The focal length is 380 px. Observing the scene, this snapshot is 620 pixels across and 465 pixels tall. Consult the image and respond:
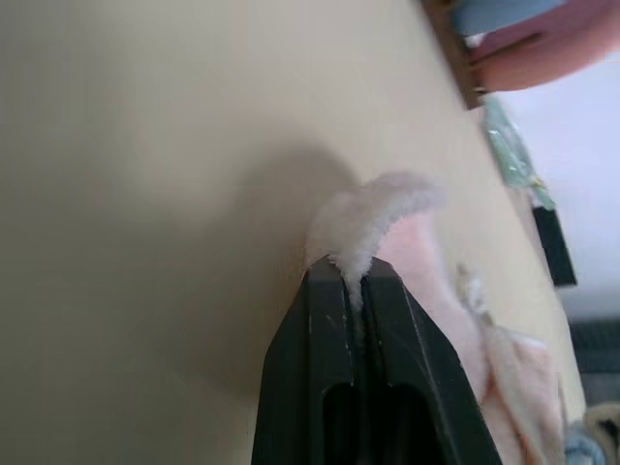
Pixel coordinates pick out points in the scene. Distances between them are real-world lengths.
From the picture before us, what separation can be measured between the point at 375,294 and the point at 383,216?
28mm

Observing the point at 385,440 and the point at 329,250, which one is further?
the point at 329,250

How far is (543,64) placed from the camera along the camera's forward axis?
15.18 inches

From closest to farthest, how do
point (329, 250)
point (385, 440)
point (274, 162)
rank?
1. point (385, 440)
2. point (329, 250)
3. point (274, 162)

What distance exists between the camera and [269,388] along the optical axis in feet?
0.198

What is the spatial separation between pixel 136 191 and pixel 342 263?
49 mm

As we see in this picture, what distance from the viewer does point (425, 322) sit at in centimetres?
6.9

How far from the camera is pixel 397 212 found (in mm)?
98

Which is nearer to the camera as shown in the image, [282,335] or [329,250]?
[282,335]

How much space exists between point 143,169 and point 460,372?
3.06 inches

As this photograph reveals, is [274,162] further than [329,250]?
Yes

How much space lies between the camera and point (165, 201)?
9.0 centimetres

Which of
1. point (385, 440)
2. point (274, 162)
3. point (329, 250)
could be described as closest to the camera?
point (385, 440)

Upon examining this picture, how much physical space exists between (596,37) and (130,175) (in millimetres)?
454

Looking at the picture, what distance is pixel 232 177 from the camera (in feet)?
0.349

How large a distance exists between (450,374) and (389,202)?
4.9 cm

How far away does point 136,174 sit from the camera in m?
0.086

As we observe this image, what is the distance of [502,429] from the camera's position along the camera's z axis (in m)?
0.172

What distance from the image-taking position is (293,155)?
13.2 centimetres

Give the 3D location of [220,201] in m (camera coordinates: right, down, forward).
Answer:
(-0.024, -0.009, 0.101)

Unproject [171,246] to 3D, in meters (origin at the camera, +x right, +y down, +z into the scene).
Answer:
(-0.032, 0.003, 0.088)

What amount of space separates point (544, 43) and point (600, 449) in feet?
1.385

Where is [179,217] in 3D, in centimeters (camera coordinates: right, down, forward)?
(-3.1, -0.4, 9.1)
